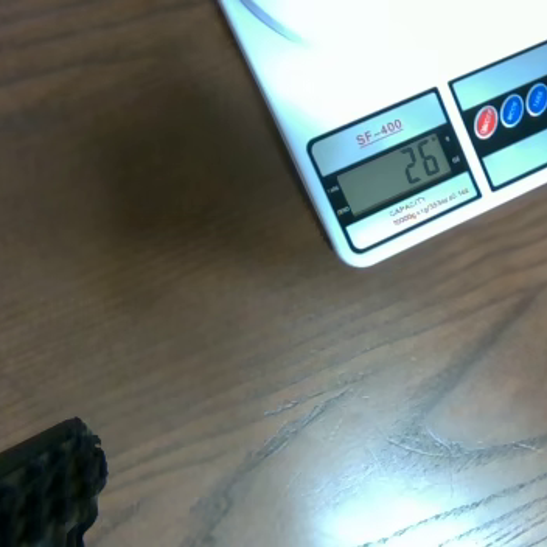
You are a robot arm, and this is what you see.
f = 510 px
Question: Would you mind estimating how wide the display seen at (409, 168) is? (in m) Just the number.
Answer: 0.019

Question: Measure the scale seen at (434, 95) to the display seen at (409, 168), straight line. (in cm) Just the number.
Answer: 3.6

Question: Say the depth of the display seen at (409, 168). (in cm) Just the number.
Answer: 23.2

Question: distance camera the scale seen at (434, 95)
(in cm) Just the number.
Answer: 23.3

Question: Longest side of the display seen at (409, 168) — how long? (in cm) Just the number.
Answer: 5.1

